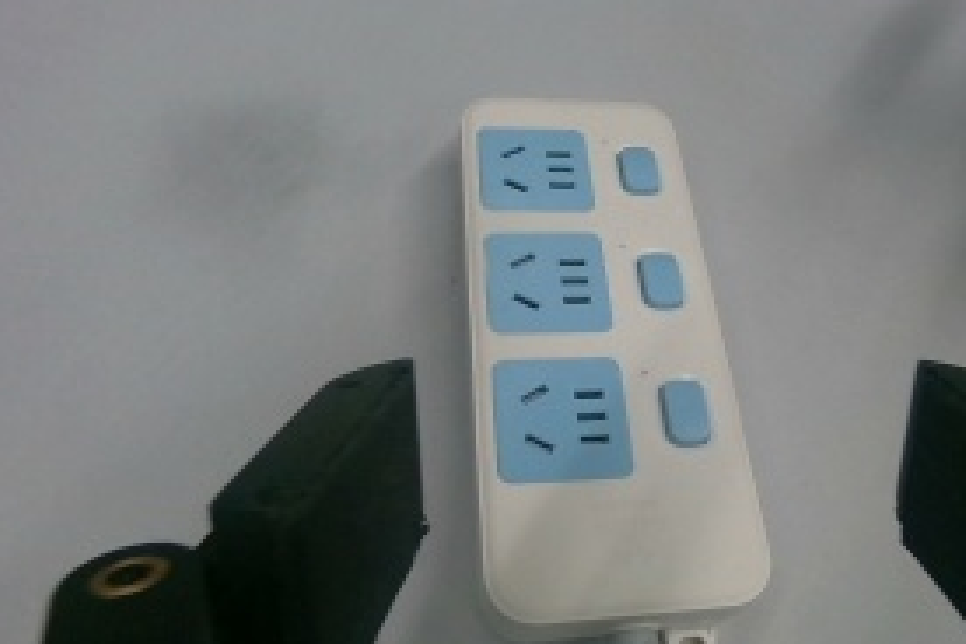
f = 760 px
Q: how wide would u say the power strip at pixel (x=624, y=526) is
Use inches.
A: That'd be about 2.7 in.
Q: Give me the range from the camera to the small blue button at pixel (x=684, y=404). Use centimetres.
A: 20.2 cm or so.
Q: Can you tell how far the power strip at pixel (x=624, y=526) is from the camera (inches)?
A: 7.3 in.
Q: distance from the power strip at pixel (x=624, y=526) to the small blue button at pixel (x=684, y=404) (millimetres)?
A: 38 mm or so.
